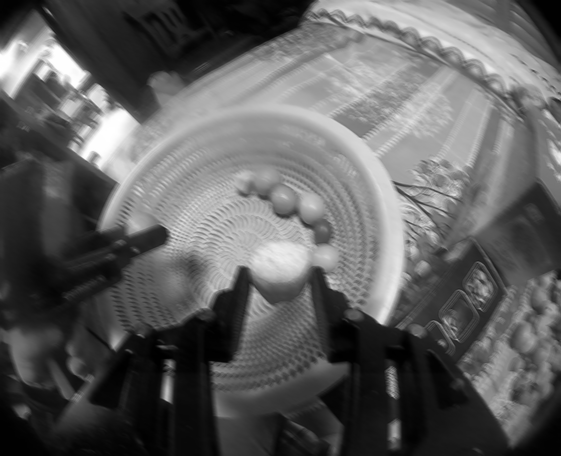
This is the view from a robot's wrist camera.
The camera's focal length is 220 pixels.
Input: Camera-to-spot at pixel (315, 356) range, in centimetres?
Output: 14.8
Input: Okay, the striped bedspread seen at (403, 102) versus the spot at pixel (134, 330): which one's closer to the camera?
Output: spot at pixel (134, 330)
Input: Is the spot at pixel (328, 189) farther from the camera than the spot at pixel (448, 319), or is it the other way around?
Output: spot at pixel (328, 189)
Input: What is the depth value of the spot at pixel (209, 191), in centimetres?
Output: 33.8
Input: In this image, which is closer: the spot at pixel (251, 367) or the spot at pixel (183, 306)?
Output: spot at pixel (251, 367)
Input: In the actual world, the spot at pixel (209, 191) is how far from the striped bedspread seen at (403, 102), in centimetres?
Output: 41.3
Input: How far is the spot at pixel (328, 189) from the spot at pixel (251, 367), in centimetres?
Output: 22.4
